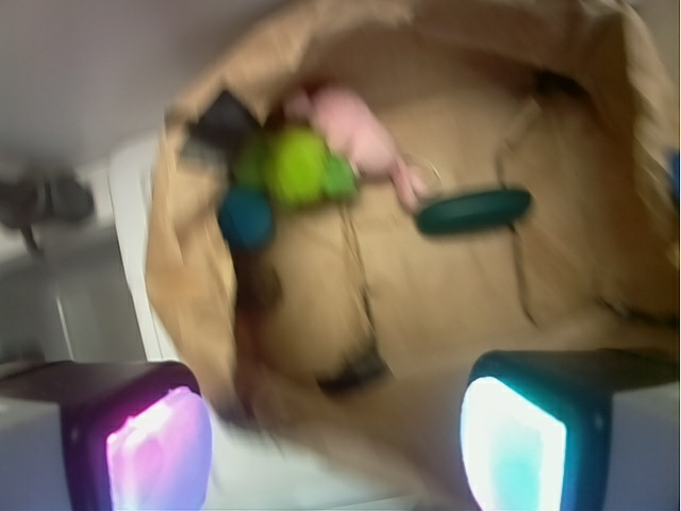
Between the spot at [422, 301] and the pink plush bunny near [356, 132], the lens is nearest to the pink plush bunny near [356, 132].
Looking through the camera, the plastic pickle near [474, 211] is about 20.8cm away.
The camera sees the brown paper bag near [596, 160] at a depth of 21.5cm.
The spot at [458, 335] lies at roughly 23.0cm from the camera.
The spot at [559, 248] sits 22.6cm from the camera.
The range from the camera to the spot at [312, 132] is 20.0cm.
